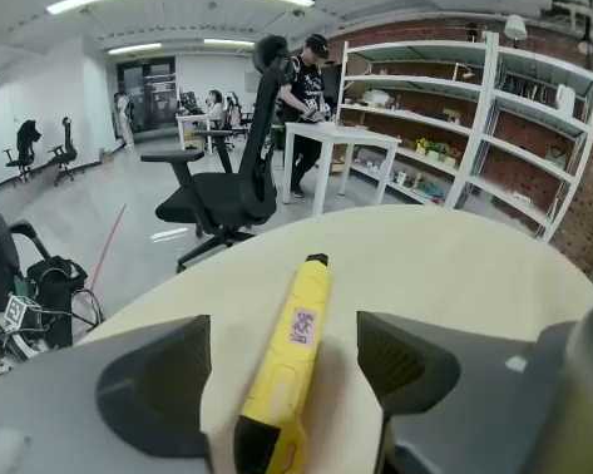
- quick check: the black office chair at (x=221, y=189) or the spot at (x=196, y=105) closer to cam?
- The black office chair at (x=221, y=189)
